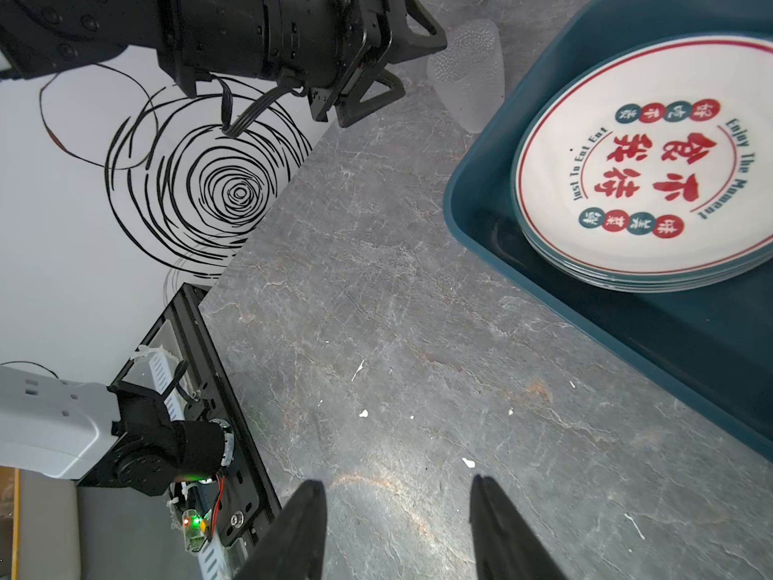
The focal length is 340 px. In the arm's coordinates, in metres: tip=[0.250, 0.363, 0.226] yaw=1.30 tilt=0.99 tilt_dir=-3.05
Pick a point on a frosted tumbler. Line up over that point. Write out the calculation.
Frosted tumbler: at (465, 70)
Going straight down, the gripper lands at: (521, 475)
Gap right in the picture ≈ 0.016 m (measured parallel to the ground, though from here the point appears left of the landing spot)
Gap up in the picture ≈ 0.332 m
Picture right, in the arm's axes = (cos(yaw), sin(yaw)) = (cos(1.30), sin(1.30)) = (0.267, 0.964)
Picture up, in the arm's axes = (-sin(yaw), cos(yaw)) = (-0.964, 0.267)
Move = gap right · picture right + gap up · picture up = 0.016 · (0.267, 0.964) + 0.332 · (-0.964, 0.267) = (-0.316, 0.104) m
Goal = tip + move = (0.250, 0.363) + (-0.316, 0.104) = (-0.066, 0.467) m
Length of the move = √((-0.316)² + 0.104²) = 0.333 m
Already lined up (within 0.02 m)? 0.333 ≥ 0.02, so no
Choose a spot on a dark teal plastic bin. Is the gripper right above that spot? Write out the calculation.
Dark teal plastic bin: at (720, 341)
Going straight down, the gripper lands at: (521, 475)
Gap right in the picture ≈ 0.145 m
Gap up in the picture ≈ 0.077 m
Picture right, in the arm's axes = (cos(yaw), sin(yaw)) = (cos(1.30), sin(1.30)) = (0.267, 0.964)
Picture up, in the arm's axes = (-sin(yaw), cos(yaw)) = (-0.964, 0.267)
Move = gap right · picture right + gap up · picture up = 0.145 · (0.267, 0.964) + 0.077 · (-0.964, 0.267) = (-0.036, 0.160) m
Goal = tip + move = (0.250, 0.363) + (-0.036, 0.160) = (0.214, 0.523) m
Length of the move = √((-0.036)² + 0.160²) = 0.164 m
Lined up (within 0.02 m)? 0.164 ≥ 0.02, so no
